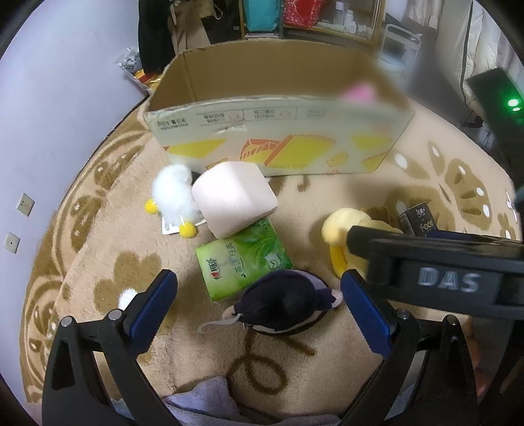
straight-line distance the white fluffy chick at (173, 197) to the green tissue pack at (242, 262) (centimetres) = 8.4
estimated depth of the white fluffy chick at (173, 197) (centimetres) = 17.0
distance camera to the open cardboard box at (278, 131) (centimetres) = 16.1
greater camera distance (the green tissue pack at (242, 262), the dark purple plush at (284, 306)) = green tissue pack
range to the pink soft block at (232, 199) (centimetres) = 14.7
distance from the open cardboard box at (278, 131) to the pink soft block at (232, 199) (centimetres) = 7.1
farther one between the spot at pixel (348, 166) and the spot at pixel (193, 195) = spot at pixel (348, 166)
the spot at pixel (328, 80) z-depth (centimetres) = 24.0
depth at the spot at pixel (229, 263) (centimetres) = 16.4
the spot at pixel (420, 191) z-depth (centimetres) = 21.9
